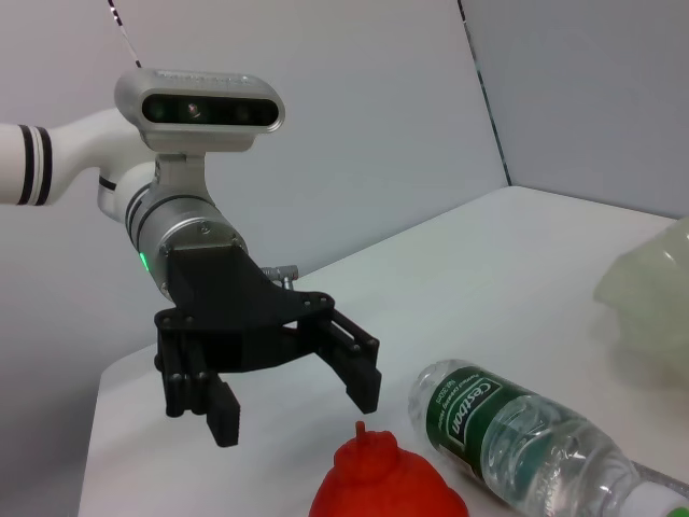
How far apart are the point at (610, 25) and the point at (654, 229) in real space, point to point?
19.5 centimetres
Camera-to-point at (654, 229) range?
63.0 centimetres
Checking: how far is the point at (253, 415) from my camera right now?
56.4 centimetres
